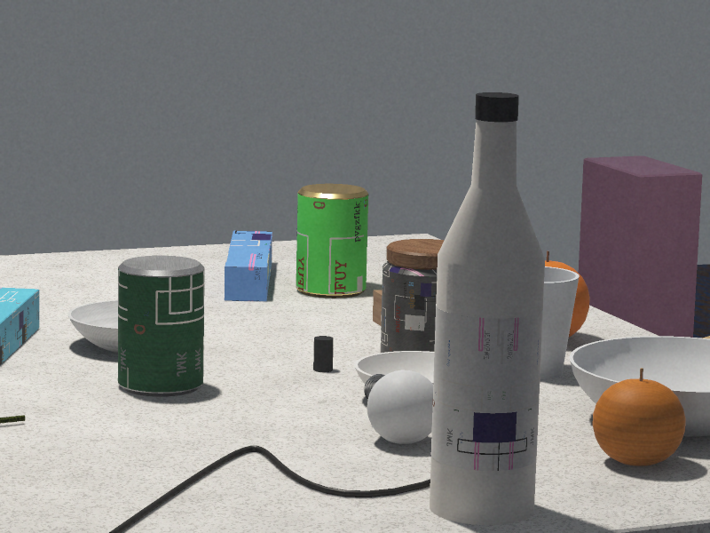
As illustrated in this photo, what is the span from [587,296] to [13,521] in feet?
2.413

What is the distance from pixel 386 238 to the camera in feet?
8.488

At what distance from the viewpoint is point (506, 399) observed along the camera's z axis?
1514 mm

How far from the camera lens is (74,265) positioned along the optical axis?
2.387 m

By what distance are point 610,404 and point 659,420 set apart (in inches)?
1.59

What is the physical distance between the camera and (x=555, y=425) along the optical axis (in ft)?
5.873

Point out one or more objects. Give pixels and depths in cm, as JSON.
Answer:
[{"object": "bulb", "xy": [400, 406], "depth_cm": 169.5}, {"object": "box", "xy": [248, 266], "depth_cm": 222.0}]

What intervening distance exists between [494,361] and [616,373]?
0.382 meters

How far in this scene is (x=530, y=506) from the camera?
5.080ft

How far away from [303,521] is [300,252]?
2.477ft

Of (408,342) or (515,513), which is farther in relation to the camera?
(408,342)

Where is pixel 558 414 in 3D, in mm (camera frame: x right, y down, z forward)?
(172, 125, 1826)

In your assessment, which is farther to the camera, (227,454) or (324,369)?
(324,369)

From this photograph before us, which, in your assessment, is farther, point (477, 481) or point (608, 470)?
point (608, 470)

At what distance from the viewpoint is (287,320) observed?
2148mm

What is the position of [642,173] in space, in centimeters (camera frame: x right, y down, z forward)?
(65.0, -21.0, 489.2)

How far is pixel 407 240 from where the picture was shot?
2.006 metres

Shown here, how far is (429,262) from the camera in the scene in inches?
76.60
